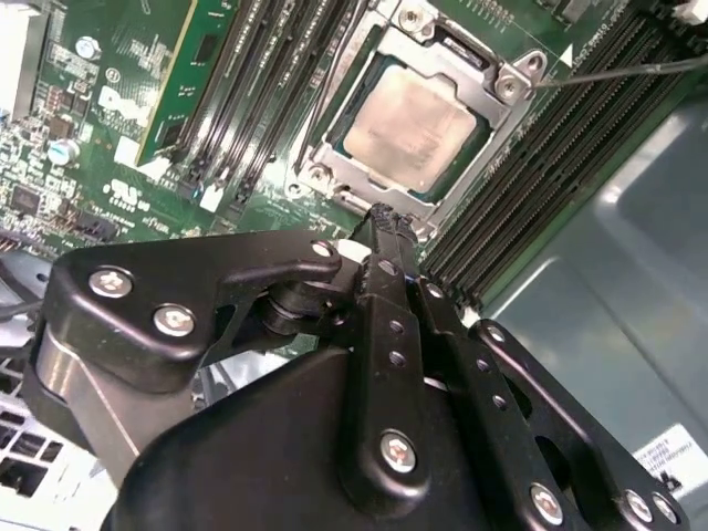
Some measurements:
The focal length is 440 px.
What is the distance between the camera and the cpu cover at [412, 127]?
17.4 centimeters.

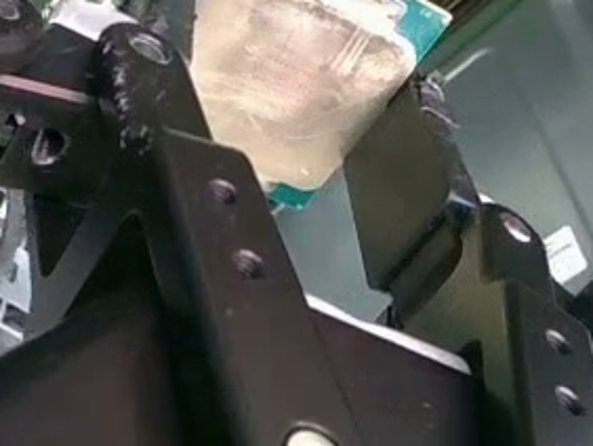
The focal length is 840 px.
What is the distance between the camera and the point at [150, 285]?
8.2 centimeters.

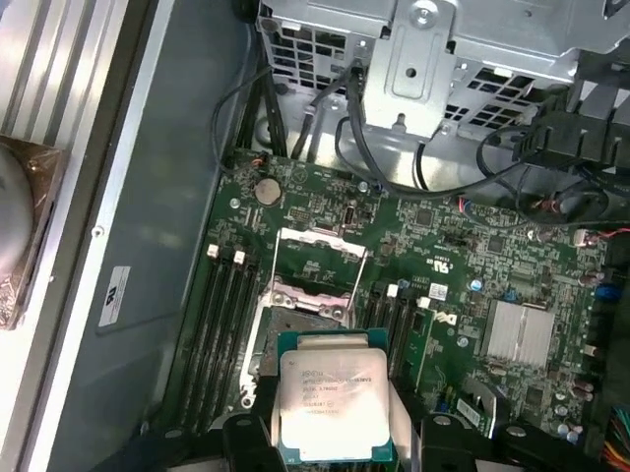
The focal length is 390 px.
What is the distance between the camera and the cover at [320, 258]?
30.2 centimeters.

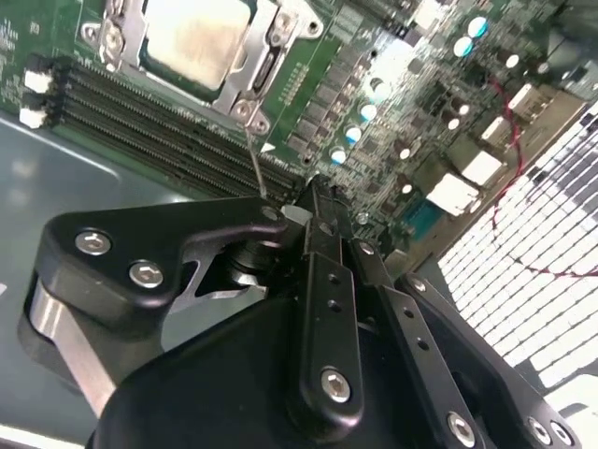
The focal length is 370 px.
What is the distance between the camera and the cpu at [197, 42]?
17.4 centimeters.

